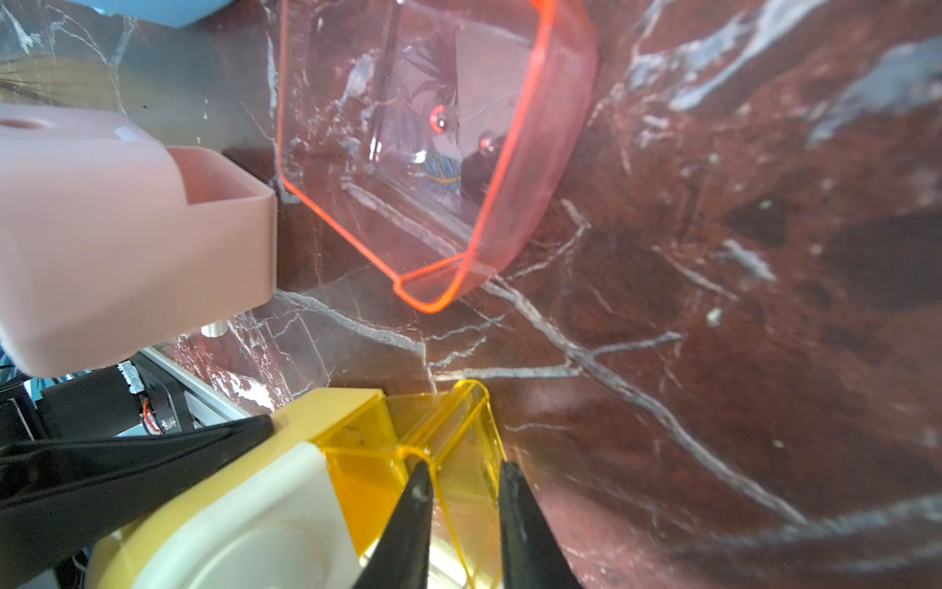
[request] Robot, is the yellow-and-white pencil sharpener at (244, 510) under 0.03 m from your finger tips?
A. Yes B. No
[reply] B.
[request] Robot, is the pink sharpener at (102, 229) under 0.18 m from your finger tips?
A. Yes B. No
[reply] A.
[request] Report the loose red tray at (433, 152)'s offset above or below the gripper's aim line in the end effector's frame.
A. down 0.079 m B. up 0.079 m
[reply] B.
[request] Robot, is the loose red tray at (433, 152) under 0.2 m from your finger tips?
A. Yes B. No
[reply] A.
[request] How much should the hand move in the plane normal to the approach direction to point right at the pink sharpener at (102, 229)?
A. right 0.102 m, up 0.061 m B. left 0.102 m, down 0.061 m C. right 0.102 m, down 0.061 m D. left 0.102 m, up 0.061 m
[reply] D.
